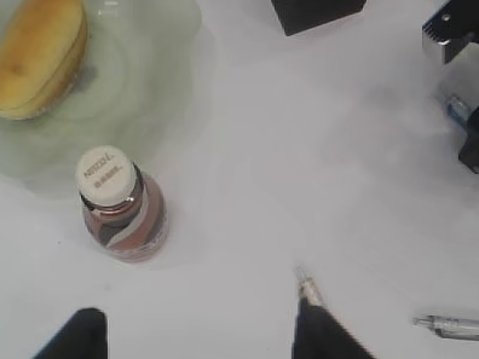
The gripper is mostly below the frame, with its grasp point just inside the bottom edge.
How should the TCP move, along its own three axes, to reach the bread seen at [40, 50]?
11.8 cm to the left / 1.2 cm up / 35.6 cm forward.
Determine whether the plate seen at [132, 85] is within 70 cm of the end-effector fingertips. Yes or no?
Yes.
